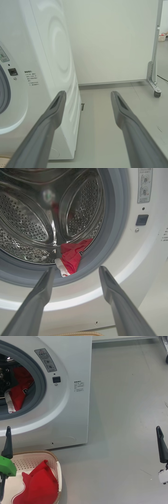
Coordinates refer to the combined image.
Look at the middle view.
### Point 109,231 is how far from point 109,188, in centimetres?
About 7.7 cm.

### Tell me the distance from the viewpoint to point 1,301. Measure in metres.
Its depth is about 0.261 m.

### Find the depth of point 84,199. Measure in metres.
Looks like 0.517 m.

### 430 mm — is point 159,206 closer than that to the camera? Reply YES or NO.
YES

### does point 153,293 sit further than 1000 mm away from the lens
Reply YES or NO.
NO

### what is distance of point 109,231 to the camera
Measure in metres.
Point 109,231 sits about 0.235 m away.

